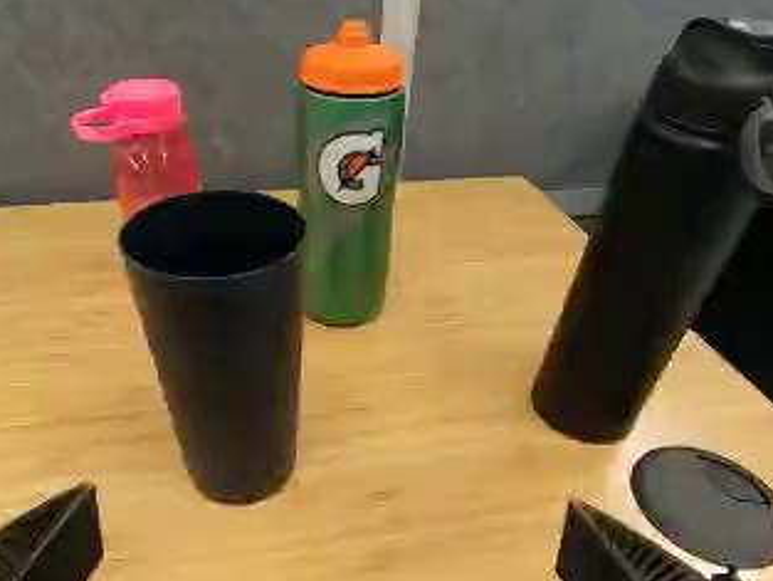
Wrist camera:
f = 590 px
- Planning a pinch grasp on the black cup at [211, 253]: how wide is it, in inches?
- approx. 2.9 inches
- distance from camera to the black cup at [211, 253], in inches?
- approx. 12.8 inches
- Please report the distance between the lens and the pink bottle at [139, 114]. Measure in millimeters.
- approx. 426 millimeters
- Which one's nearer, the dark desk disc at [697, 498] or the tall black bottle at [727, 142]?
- the tall black bottle
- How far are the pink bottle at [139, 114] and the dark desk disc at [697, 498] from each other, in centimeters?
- approx. 46.2 centimeters
